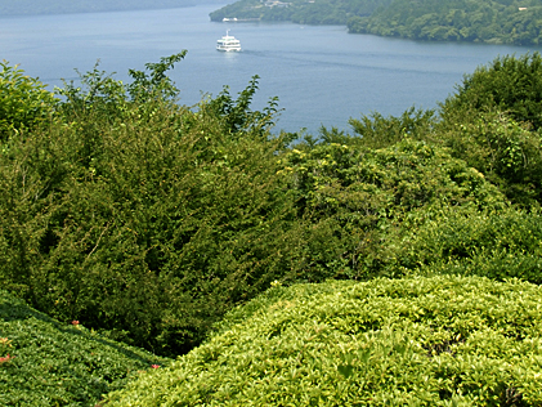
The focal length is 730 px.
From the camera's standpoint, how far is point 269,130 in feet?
32.9

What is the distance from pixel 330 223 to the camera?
21.4 feet

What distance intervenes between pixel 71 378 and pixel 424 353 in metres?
2.03

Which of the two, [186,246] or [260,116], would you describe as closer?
[186,246]

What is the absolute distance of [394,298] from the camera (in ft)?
11.2

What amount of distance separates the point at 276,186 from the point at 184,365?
12.1 feet

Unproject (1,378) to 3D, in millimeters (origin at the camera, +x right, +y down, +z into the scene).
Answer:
(-1348, 854, 3850)

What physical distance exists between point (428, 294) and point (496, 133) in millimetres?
6041

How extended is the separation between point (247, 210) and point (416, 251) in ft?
4.73

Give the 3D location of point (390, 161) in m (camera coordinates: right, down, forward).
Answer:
(1.21, -0.44, 7.31)

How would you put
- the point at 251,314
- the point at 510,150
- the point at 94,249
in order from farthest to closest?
the point at 510,150 → the point at 94,249 → the point at 251,314

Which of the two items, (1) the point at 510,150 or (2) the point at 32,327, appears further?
(1) the point at 510,150

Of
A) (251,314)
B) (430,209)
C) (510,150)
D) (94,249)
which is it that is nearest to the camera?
(251,314)

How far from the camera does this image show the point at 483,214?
21.4ft

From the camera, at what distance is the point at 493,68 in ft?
41.7

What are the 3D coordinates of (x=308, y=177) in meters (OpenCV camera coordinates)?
(0.38, -0.28, 7.34)

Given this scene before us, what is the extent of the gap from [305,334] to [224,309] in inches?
87.1

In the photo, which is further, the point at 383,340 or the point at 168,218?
the point at 168,218

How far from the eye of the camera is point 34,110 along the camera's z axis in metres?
8.56

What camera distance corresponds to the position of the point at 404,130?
10853 mm

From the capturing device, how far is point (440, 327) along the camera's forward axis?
3.13 metres

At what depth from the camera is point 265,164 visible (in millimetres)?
6967

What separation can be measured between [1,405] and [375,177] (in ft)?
14.4
